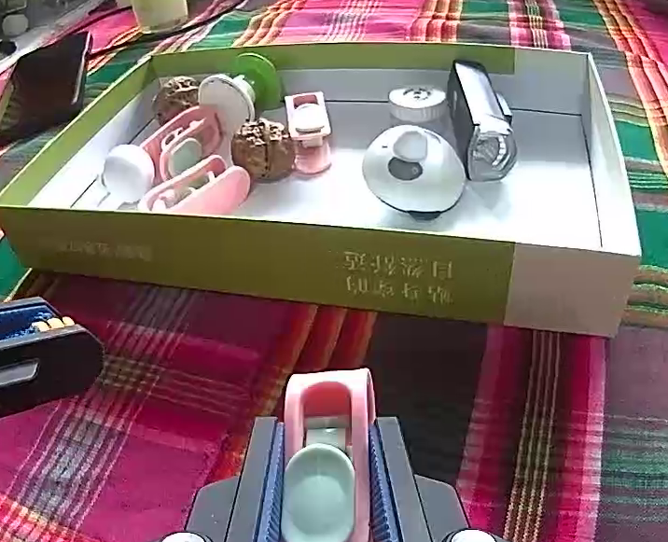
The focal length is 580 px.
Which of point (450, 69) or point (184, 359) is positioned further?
point (450, 69)

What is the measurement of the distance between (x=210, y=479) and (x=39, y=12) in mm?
660

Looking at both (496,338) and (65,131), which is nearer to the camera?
(496,338)

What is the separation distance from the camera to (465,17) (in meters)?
0.385

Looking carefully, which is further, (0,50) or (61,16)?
(61,16)

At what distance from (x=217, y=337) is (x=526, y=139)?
0.166 meters

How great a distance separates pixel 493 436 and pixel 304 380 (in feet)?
0.207

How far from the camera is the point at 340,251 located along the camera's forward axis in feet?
0.572

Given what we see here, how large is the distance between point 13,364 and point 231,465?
0.067 m

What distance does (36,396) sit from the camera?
12.3 centimetres

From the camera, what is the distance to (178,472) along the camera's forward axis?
0.156m

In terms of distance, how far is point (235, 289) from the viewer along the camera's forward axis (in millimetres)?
201

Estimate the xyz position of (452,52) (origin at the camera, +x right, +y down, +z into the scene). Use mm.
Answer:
(58, -107, 263)

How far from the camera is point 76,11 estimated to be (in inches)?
23.61

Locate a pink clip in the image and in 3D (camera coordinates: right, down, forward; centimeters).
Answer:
(325, 488), at (-0.2, 4.2, 10.6)

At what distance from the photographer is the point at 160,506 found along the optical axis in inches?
5.81

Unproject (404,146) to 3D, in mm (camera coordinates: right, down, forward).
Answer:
(27, -48, 217)

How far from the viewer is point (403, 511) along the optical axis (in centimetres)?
8.5
